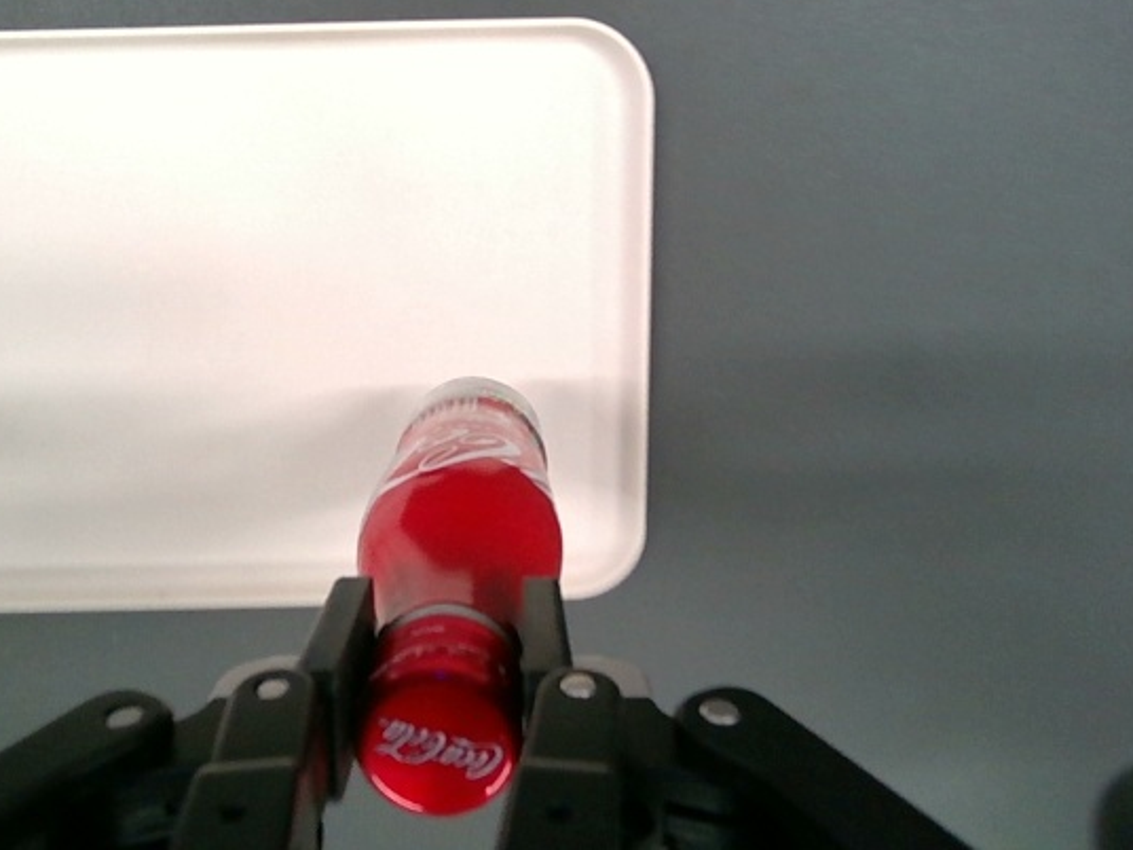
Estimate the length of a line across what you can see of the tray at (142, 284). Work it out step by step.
True span ≈ 27.1 cm
Opposite edges: (223, 28), (236, 605)
Apparent span = sqrt((236 - 223)^2 + (605 - 28)^2) = 577 px
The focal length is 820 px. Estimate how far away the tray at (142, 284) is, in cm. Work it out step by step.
Depth = focal length * true span / apparent span = 820 * 27.1 / 577 = 38.5 cm
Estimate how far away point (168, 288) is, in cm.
36.9
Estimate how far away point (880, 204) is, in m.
0.372
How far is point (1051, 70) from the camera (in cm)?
36.1
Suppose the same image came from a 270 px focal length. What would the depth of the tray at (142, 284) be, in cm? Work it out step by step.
Depth = focal length * true span / apparent span = 270 * 27.1 / 577 = 12.7 cm
